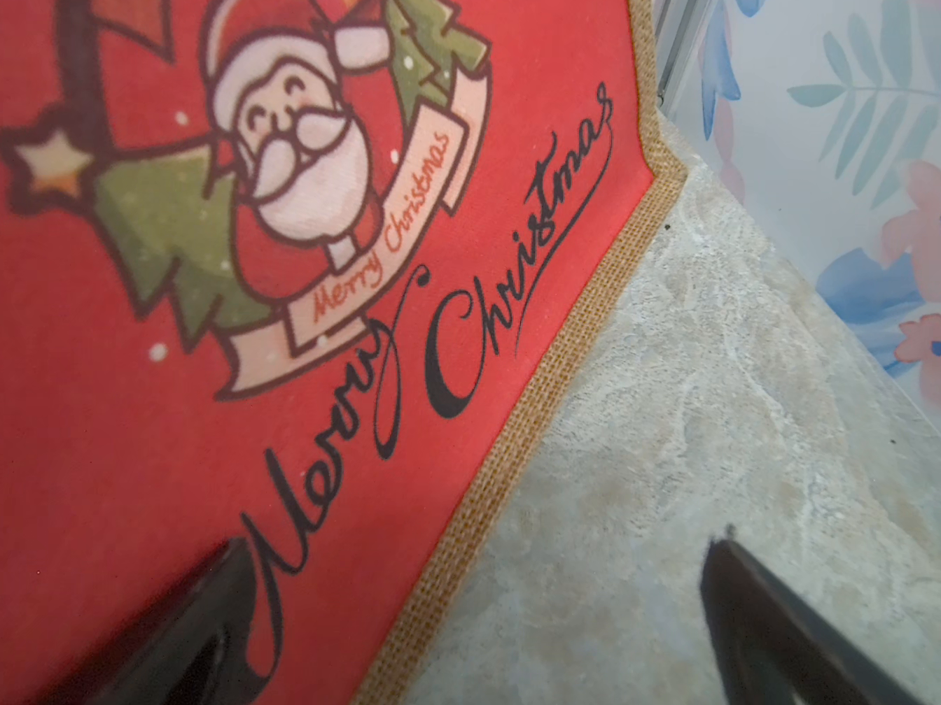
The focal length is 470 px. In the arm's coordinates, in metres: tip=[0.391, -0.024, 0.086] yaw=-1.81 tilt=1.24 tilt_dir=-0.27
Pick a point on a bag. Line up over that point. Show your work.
Bag: at (64, 315)
Going straight down, the gripper lands at: (474, 650)
Gap right in the image ≈ -0.066 m
Gap up in the image ≈ 0.015 m
Image right, in the arm's axes = (cos(yaw), sin(yaw)) = (cos(-1.81), sin(-1.81)) = (-0.237, -0.972)
Image up, in the arm's axes = (-sin(yaw), cos(yaw)) = (0.972, -0.237)
Move = gap right × image right + gap up × image up = -0.066 × (-0.237, -0.972) + 0.015 × (0.972, -0.237) = (0.030, 0.061) m
Target = tip + move = (0.391, -0.024) + (0.030, 0.061) = (0.421, 0.037) m
Distance to move = √(0.030² + 0.061²) = 0.068 m
Already lined up (within 0.02 m)? 0.068 ≥ 0.02, so no
